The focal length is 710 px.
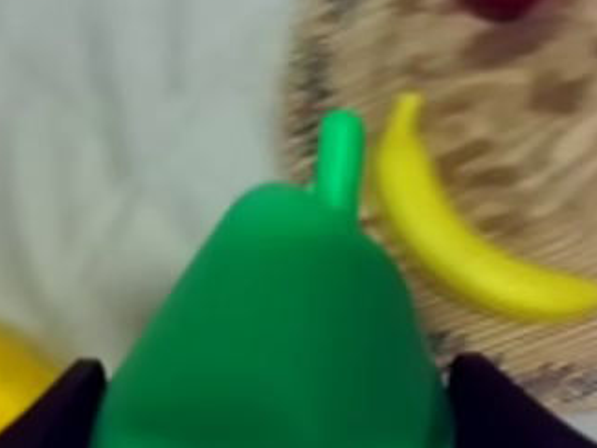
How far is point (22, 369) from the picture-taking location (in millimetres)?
387

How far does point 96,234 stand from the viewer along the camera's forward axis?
452mm

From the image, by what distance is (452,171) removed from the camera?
1.298ft

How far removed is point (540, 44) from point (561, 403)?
8.00 inches

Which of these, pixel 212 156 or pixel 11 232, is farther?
pixel 11 232

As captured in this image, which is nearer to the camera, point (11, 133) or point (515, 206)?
point (515, 206)

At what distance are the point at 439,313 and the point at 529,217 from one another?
2.91 inches

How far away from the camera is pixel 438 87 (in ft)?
1.304

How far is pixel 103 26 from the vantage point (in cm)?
45.0

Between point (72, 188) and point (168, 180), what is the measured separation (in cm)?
7.0

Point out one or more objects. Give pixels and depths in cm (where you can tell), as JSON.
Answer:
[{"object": "wooden board", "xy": [596, 83], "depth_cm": 37.6}, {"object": "green pear", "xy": [276, 380]}]

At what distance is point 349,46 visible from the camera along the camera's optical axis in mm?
402

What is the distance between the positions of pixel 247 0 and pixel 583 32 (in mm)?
204

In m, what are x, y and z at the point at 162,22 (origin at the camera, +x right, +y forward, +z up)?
(-0.087, 0.440, 0.130)

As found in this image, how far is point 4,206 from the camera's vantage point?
47.0 centimetres

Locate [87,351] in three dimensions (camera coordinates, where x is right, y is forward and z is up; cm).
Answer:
(-14.0, 45.4, -8.5)

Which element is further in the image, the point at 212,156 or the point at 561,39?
the point at 212,156

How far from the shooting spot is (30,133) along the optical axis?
18.27 inches
